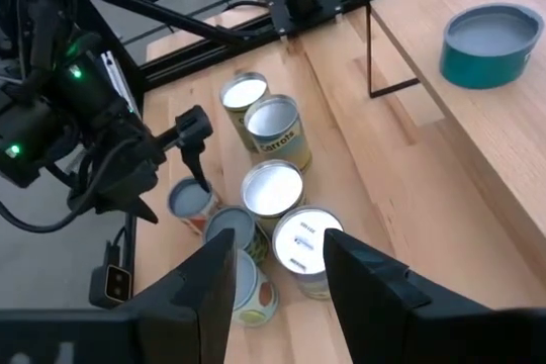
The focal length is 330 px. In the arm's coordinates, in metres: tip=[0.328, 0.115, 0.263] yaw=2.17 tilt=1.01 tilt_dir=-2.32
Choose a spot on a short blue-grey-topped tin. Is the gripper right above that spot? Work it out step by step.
Short blue-grey-topped tin: pixel (492, 33)
Where the gripper would land: (355, 355)
Offset right in the picture ≈ 0.157 m
Offset up in the picture ≈ 0.203 m
Picture right, in the arm's axes = (cos(yaw), sin(yaw)) = (cos(2.17), sin(2.17)) = (-0.564, 0.826)
Picture up, in the arm's axes = (-sin(yaw), cos(yaw)) = (-0.826, -0.564)
Move = offset right * picture right + offset up * picture up = 0.157 * (-0.564, 0.826) + 0.203 * (-0.826, -0.564) = (-0.256, 0.015) m
New position = tip + move = (0.328, 0.115) + (-0.256, 0.015) = (0.072, 0.130) m
Distance to move = sqrt((-0.256)^2 + 0.015^2) = 0.256 m
Lined up (within 0.02 m)? 0.256 >= 0.02, so no
